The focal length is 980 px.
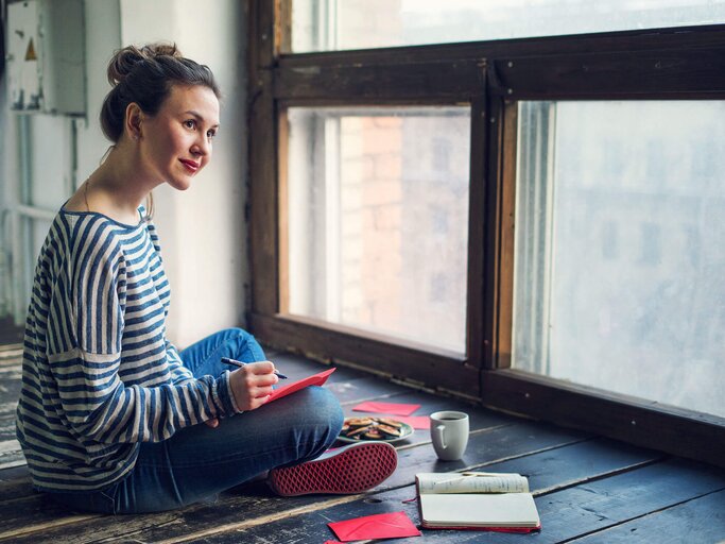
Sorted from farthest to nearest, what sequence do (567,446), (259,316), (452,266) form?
(259,316) > (452,266) > (567,446)

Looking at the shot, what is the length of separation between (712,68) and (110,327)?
4.86ft

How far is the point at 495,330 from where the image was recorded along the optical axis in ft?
9.37

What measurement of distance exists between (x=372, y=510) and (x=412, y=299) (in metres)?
1.21

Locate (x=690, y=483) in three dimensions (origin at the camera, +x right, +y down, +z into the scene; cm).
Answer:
(77, 50, 230)

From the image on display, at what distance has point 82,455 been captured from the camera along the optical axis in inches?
78.8

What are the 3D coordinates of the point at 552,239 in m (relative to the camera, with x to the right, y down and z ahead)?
(0.54, -0.09, 2.77)

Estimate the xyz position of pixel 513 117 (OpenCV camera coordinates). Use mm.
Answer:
(430, -440, 2797)

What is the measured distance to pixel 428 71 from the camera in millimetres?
2988

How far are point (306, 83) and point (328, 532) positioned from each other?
188cm

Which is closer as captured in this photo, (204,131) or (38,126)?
(204,131)

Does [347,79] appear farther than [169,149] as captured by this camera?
Yes

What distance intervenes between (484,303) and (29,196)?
82.2 inches

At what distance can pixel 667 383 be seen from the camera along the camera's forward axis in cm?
254

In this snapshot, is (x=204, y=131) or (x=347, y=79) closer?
(x=204, y=131)

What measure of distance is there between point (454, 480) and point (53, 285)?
97 cm

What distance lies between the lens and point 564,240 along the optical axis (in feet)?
8.98

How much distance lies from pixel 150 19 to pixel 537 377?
6.03ft

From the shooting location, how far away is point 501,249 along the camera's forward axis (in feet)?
9.28

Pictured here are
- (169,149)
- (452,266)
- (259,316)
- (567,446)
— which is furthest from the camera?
(259,316)

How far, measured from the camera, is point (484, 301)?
2.88 meters

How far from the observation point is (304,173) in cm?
364

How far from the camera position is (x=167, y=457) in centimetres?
207
